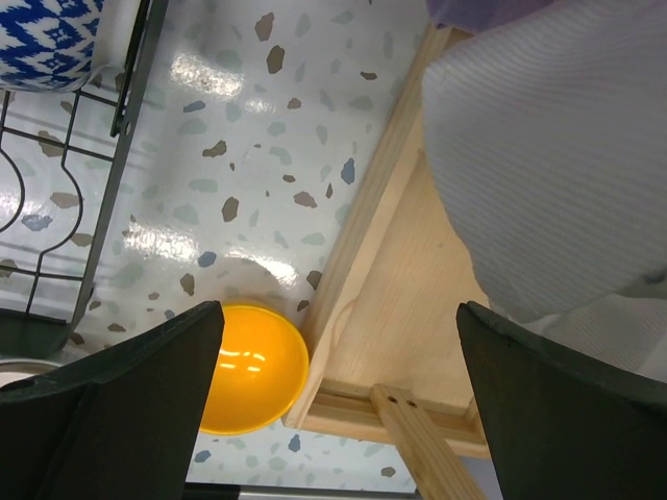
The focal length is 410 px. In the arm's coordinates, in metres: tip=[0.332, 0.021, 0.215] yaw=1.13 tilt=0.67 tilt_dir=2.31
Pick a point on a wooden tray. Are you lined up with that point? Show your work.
Wooden tray: at (378, 325)
Spot straight below the gripper: (267, 216)
Offset right in the image ≈ 0.101 m
Offset up in the image ≈ -0.111 m
Image right, in the arm's axes = (cos(yaw), sin(yaw)) = (cos(1.13), sin(1.13)) = (0.427, 0.904)
Image up, in the arm's axes = (-sin(yaw), cos(yaw)) = (-0.904, 0.427)
Move = offset right × image right + offset up × image up = 0.101 × (0.427, 0.904) + (-0.111) × (-0.904, 0.427) = (0.143, 0.044) m
New position = tip + move = (0.332, 0.021) + (0.143, 0.044) = (0.475, 0.065) m
Distance to move = √(0.143² + 0.044²) = 0.150 m
Lined up (within 0.02 m)? 0.150 ≥ 0.02, so no
